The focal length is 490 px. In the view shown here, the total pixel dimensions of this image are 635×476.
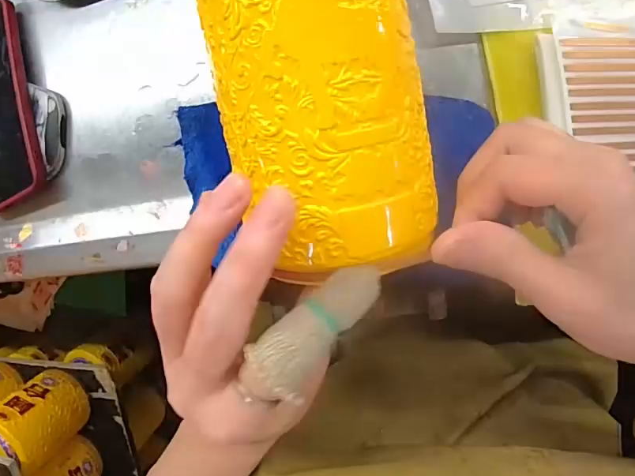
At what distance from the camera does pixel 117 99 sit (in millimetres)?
311

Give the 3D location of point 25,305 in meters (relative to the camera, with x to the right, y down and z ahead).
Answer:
(-0.431, 0.102, 0.623)

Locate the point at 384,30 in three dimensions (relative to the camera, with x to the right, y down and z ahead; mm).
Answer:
(26, -77, 169)

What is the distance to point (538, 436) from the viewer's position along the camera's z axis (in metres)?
0.336

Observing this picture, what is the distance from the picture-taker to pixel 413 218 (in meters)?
0.191

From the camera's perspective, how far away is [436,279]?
0.291 m

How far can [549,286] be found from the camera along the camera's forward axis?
17.4 cm

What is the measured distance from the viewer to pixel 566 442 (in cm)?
33.4

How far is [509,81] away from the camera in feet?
0.897

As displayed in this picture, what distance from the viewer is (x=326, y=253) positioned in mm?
186

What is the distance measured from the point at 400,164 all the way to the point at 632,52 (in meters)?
0.203

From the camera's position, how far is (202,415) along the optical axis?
0.604ft

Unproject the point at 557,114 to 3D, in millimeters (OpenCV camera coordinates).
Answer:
(142, -72, 255)
